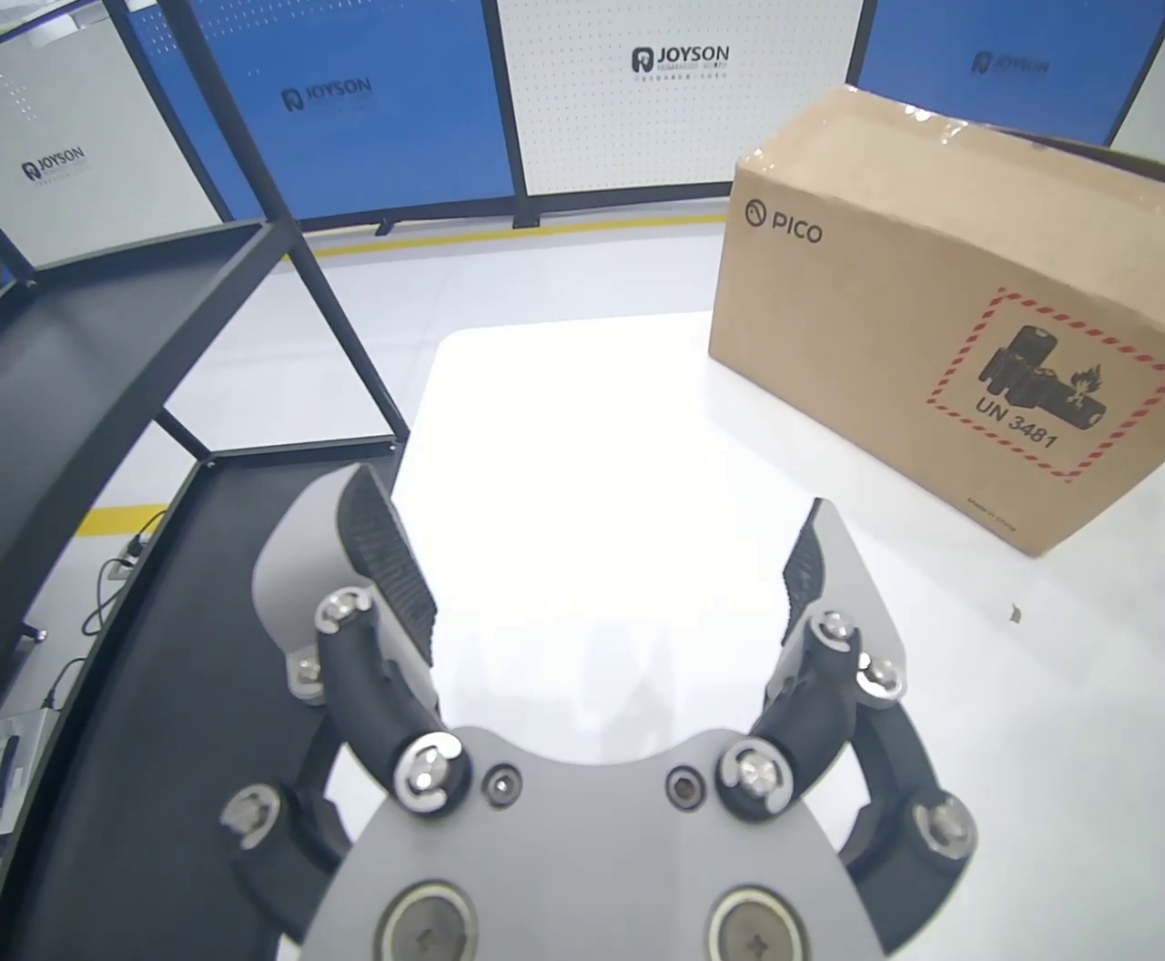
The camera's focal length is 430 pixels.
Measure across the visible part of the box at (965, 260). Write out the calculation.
Actual size ≈ 23.7 cm
Endpoints: (904, 473), (1002, 133)
Size in pixels = √((1002 - 904)² + (473 - 133)²) = 354 px
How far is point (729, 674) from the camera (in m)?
0.252
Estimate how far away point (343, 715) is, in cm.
6.8
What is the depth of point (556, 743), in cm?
23.6
